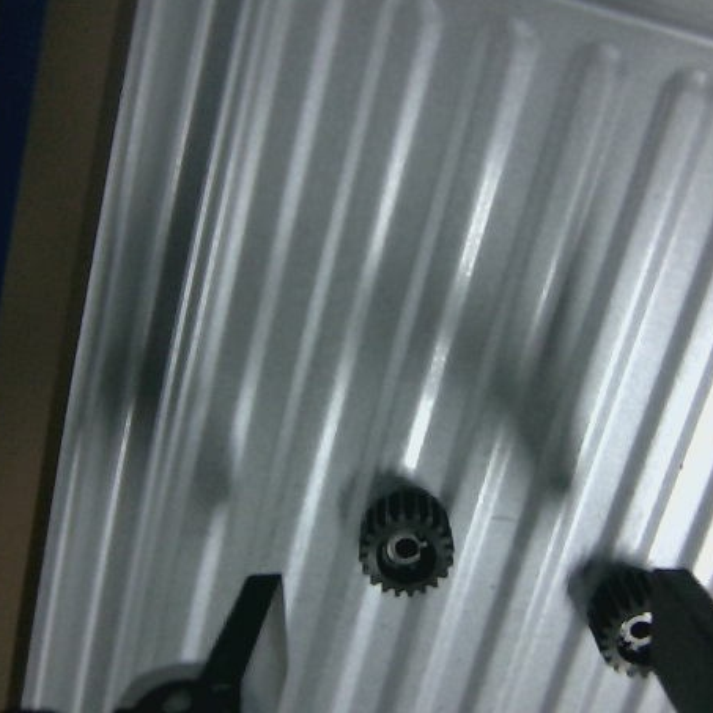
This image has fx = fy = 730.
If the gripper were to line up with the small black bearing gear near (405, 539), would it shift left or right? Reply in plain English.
Measured against the claw, the small black bearing gear near (405, 539) lies left.
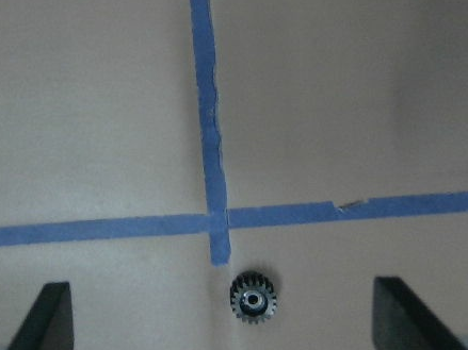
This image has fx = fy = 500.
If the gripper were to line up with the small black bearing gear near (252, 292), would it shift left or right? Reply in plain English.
Measured against the claw, the small black bearing gear near (252, 292) lies right.
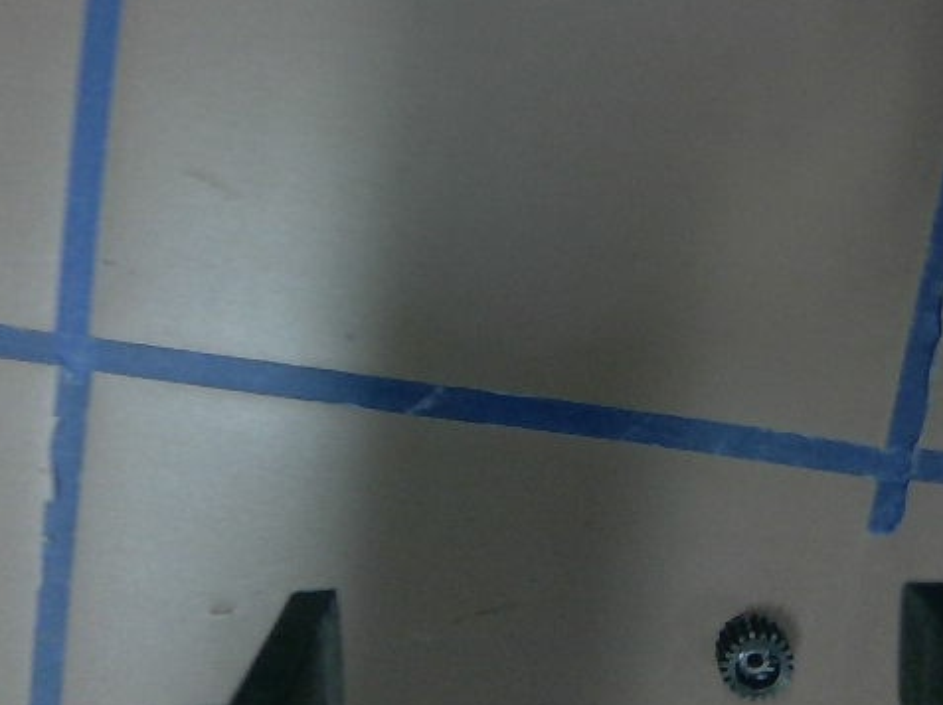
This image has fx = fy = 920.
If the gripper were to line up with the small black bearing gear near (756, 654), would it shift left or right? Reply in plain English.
Measured against the claw, the small black bearing gear near (756, 654) lies right.
